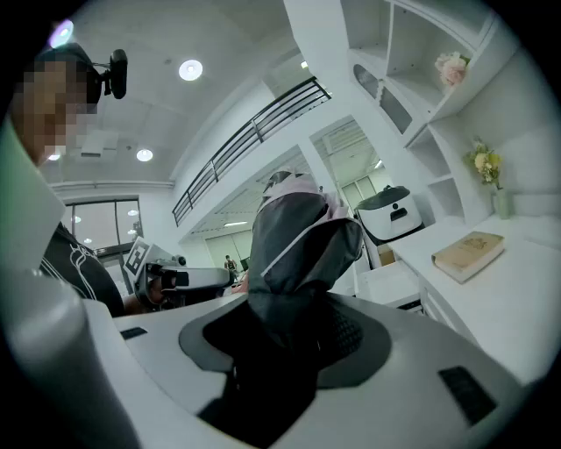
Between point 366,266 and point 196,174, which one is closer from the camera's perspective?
point 366,266

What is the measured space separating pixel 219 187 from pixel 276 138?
5.765 ft

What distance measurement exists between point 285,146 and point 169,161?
460.5 centimetres

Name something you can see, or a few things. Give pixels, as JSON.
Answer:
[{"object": "umbrella", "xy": [298, 240]}]

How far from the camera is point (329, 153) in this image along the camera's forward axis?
118.81 inches

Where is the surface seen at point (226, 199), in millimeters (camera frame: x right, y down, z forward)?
(-1363, -655, 3088)

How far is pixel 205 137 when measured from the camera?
11.126 ft

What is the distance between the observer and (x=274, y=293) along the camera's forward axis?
0.270 ft

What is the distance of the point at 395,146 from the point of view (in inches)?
42.29

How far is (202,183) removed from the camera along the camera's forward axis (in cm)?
349.3

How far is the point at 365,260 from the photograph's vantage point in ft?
3.895

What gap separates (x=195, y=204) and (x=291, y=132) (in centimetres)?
333.9

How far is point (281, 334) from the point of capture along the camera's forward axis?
75mm

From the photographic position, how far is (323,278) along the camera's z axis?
0.082 metres

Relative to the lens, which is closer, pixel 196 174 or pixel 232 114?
pixel 232 114

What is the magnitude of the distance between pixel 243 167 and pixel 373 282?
2823mm

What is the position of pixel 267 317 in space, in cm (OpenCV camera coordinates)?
(-0.9, 6.0, 7.7)

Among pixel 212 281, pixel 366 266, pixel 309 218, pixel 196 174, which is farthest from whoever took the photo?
pixel 196 174
